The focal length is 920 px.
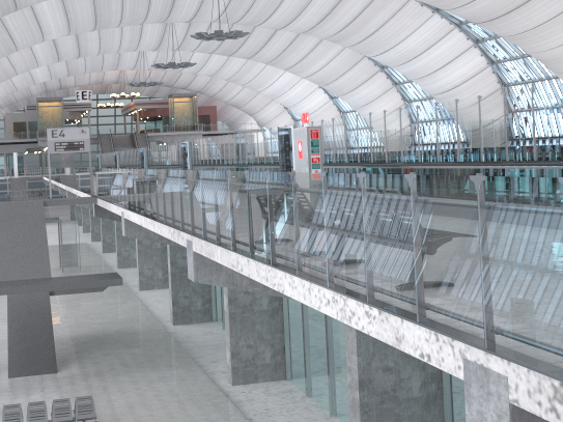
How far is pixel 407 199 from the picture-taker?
659 cm

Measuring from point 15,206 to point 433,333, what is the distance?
27.4 m

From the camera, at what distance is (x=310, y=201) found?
877 cm

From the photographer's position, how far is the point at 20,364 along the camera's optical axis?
28.0m

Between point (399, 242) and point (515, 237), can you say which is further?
point (399, 242)

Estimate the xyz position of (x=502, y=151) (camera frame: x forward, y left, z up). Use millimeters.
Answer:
(17550, -4190, 1129)

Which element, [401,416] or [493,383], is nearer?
[493,383]

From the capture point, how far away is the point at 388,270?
7034mm

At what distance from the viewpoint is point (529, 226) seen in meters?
5.06

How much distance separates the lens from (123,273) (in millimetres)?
52218

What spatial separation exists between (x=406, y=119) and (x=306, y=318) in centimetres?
595

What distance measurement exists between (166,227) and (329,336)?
6322 mm

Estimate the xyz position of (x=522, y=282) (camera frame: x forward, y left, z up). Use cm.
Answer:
(518, -133, -39)

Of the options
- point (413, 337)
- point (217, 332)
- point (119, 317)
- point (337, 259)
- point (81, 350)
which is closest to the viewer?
point (413, 337)

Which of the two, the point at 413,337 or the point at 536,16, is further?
the point at 536,16

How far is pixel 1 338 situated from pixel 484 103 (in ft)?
72.6

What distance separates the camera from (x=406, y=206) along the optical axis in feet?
21.7

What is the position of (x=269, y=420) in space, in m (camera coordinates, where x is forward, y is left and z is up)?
(22.26, 0.30, -4.97)

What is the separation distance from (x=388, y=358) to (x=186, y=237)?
4047mm

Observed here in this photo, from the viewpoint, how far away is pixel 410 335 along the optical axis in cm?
676

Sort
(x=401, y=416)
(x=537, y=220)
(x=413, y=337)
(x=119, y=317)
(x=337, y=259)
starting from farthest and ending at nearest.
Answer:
(x=119, y=317), (x=401, y=416), (x=337, y=259), (x=413, y=337), (x=537, y=220)

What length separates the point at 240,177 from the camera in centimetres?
1147

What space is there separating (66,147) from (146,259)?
12122mm
